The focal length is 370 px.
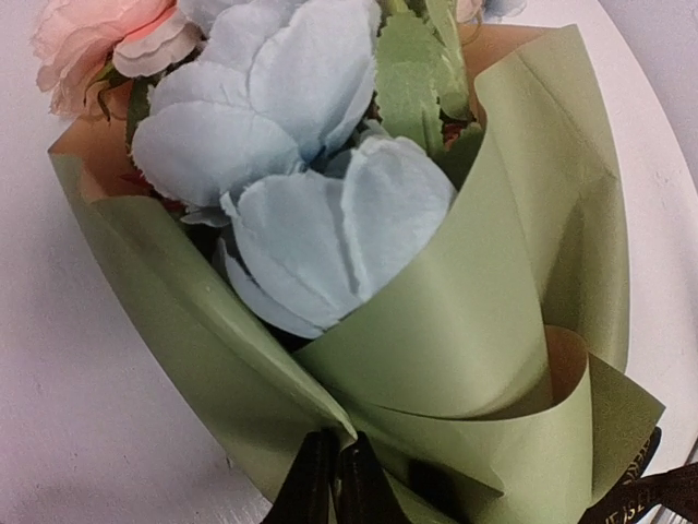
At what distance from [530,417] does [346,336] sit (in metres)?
0.044

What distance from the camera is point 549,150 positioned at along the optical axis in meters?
0.115

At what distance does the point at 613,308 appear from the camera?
0.111m

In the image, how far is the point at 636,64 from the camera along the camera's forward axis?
336 mm

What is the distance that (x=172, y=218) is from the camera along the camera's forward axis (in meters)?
0.065

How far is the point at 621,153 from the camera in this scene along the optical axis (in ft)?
0.830

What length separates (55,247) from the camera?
0.112m

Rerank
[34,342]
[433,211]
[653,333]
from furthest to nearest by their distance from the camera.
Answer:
1. [653,333]
2. [34,342]
3. [433,211]

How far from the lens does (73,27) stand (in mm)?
70

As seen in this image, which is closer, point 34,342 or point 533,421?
point 533,421

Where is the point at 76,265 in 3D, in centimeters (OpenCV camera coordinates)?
(-9.7, 0.4, 11.4)

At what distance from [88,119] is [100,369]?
8.7cm

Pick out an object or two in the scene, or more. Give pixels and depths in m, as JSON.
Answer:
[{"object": "paper", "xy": [491, 295], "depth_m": 0.064}, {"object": "flowers", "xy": [316, 207], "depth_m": 0.059}]

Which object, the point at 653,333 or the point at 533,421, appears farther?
the point at 653,333

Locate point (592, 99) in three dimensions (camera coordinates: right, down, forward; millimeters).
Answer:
(101, -62, 116)

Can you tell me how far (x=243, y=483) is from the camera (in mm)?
118

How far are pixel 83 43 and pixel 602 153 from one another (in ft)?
0.576

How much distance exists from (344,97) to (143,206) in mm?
42
